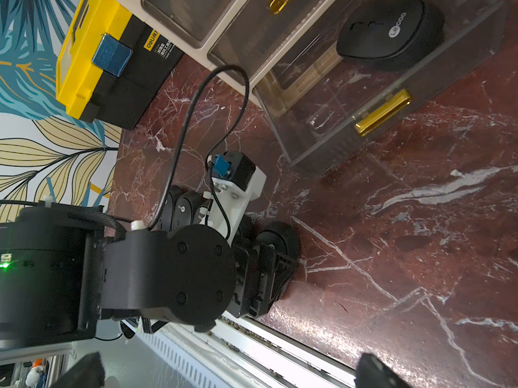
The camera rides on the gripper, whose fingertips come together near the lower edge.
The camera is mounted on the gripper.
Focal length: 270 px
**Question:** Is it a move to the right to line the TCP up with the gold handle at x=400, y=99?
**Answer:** Yes

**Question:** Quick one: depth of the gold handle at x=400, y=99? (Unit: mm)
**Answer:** 232

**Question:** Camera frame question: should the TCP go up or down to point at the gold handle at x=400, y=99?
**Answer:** up

